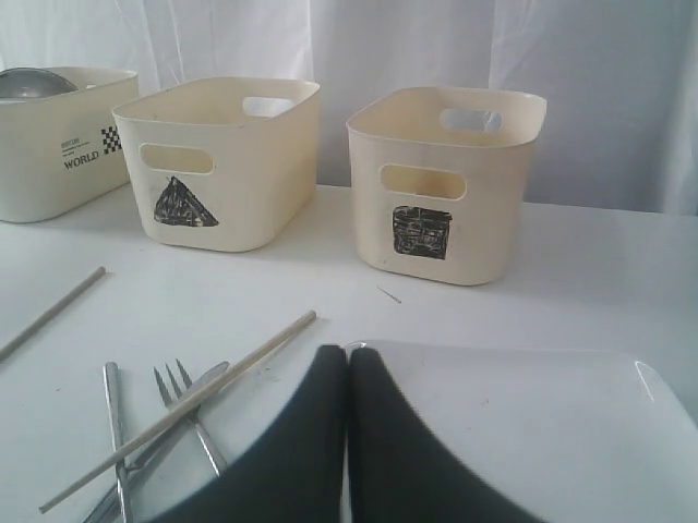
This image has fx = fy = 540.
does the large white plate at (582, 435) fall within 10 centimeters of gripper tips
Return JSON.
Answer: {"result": false}
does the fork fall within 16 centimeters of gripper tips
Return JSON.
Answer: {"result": false}
